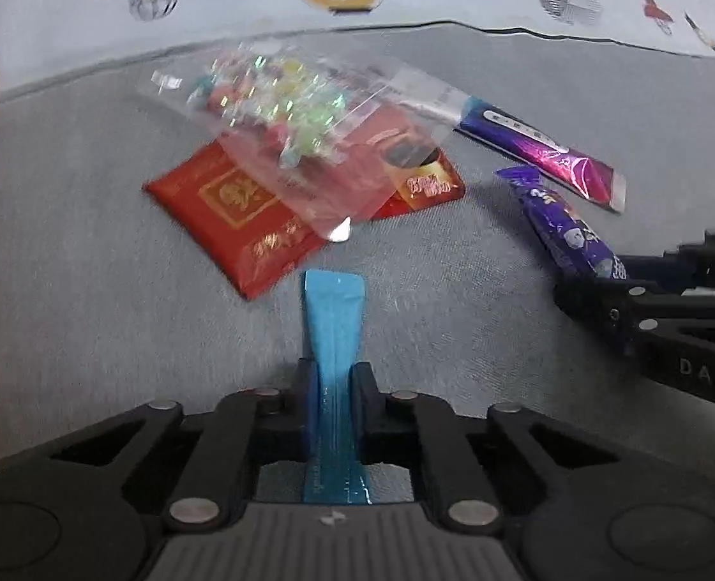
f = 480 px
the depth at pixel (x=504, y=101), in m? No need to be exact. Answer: Pixel (x=504, y=101) lies at roughly 0.28 m from the camera.
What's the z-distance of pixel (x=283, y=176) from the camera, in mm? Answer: Pixel (x=283, y=176) lies at roughly 200 mm from the camera.
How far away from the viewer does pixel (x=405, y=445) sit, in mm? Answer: Pixel (x=405, y=445) has a depth from the camera of 101 mm.
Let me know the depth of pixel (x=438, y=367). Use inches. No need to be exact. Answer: In this image, the depth of pixel (x=438, y=367) is roughly 7 in.
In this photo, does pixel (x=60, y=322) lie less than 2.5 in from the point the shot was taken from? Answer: no
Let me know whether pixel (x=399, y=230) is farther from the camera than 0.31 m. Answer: no
